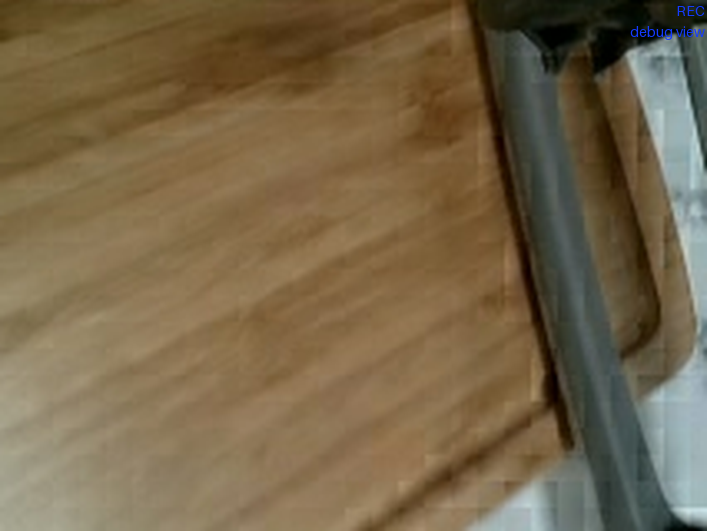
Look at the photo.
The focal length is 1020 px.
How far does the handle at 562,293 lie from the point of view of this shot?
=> 290 millimeters
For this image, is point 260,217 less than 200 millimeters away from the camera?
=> no
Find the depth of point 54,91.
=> 247 millimeters
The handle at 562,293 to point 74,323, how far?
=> 133 millimeters
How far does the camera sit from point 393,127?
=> 288 millimeters
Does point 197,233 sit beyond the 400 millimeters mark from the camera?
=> no
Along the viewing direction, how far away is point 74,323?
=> 245 millimeters
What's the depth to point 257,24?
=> 272 millimeters
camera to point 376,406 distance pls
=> 277 millimeters
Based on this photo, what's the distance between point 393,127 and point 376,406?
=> 78 millimeters
